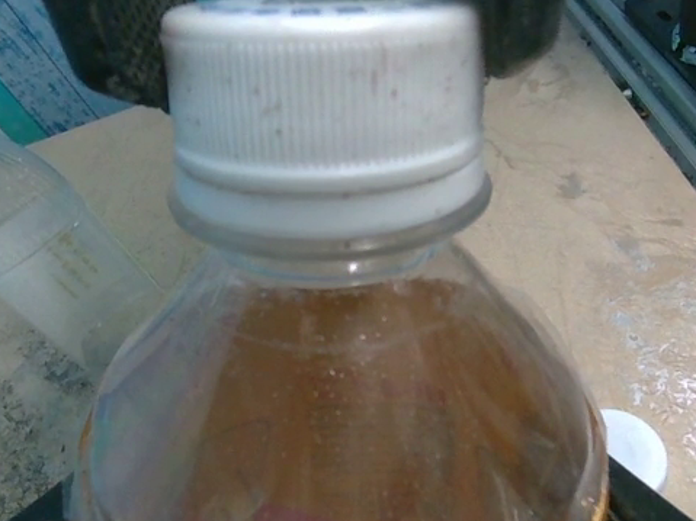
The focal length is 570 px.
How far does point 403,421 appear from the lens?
0.055m

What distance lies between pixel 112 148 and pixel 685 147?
0.531m

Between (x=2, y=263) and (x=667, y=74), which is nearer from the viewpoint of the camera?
(x=2, y=263)

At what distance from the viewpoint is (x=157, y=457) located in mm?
57

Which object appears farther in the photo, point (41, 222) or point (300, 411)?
point (41, 222)

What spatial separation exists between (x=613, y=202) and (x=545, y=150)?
6.7 centimetres

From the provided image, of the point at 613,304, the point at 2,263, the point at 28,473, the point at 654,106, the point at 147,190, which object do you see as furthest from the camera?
the point at 147,190

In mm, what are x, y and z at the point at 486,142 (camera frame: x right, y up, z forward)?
(98, 83, 399)

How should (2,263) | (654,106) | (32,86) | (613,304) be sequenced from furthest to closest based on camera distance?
(32,86)
(654,106)
(613,304)
(2,263)

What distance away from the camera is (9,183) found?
0.830 feet

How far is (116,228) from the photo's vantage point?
489mm

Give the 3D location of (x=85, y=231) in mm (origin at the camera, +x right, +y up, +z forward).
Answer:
(-132, 15, 283)

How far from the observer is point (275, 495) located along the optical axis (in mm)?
53

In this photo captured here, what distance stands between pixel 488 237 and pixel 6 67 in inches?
25.91

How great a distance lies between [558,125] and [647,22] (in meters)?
0.123

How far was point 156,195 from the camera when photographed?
0.506 metres

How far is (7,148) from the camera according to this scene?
0.258 metres

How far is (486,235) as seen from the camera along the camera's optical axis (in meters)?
0.342

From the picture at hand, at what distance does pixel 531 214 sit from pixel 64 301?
26.4cm

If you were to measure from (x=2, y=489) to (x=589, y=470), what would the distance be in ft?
1.235

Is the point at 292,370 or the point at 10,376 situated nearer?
the point at 292,370

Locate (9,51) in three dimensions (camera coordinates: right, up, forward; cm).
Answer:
(-41.3, 25.5, 67.6)

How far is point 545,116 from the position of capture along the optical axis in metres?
0.395
